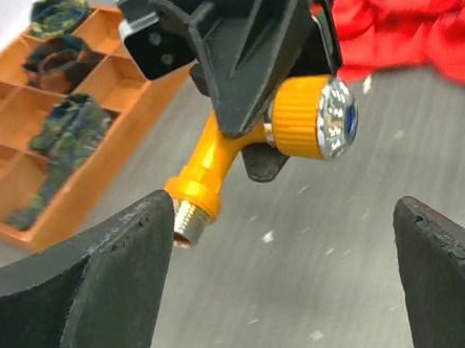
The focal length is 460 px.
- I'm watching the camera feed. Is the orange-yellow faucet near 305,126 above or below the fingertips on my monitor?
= Above
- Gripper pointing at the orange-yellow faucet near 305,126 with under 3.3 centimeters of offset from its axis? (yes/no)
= Yes
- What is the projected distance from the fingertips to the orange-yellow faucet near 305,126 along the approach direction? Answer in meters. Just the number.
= 0.048
